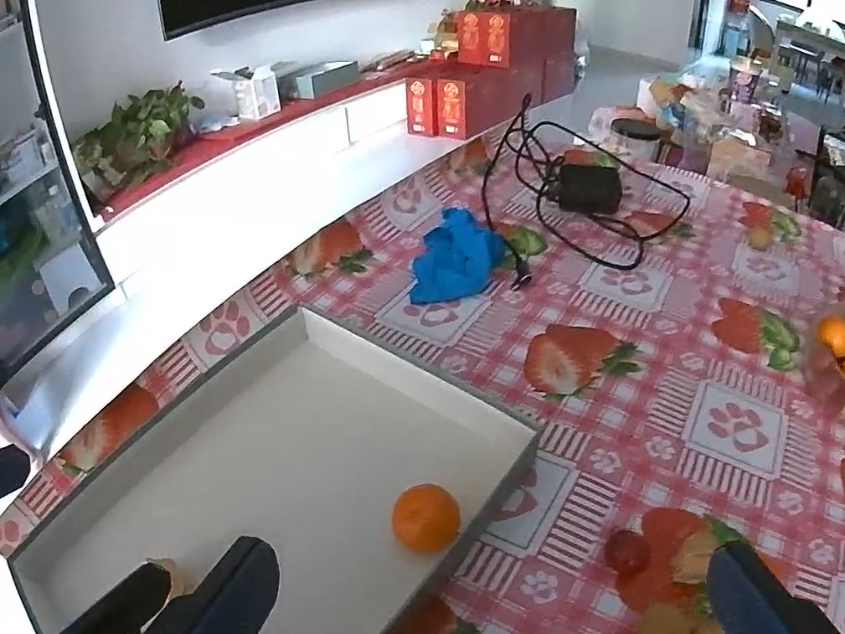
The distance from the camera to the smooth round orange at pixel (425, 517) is 25.3 cm.
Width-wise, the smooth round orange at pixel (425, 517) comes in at 3.6 cm.
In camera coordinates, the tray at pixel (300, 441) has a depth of 31.8 cm.
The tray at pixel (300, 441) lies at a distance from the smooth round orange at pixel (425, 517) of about 11.6 cm.
